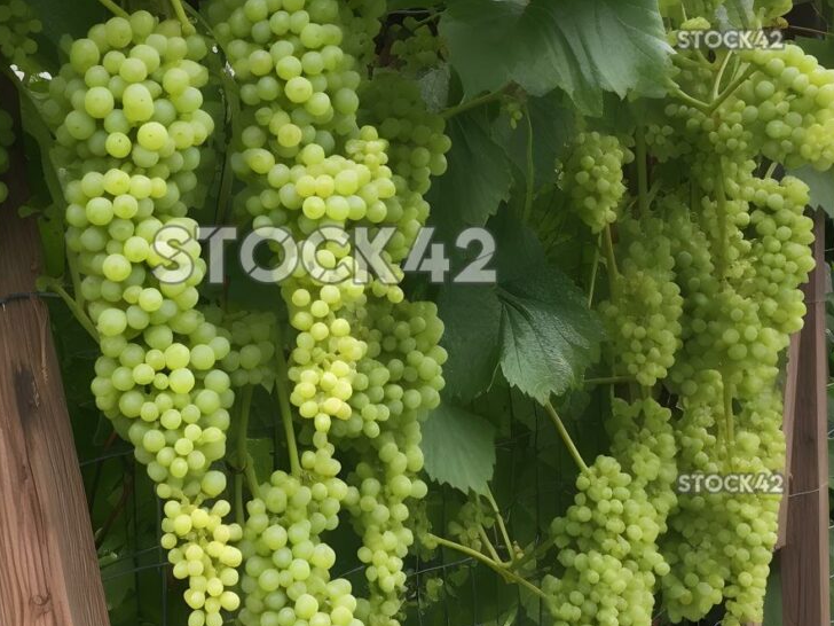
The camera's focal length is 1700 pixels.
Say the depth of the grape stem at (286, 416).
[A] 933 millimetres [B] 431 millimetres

[A]

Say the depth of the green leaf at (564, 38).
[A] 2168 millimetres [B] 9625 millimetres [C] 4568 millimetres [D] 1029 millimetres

[D]

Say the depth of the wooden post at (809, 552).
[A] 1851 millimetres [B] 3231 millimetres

[A]

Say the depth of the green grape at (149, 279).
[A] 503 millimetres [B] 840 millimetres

[B]

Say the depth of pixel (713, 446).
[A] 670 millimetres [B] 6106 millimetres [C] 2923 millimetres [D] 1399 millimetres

[D]

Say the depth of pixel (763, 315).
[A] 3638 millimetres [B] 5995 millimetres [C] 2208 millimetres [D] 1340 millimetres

[D]

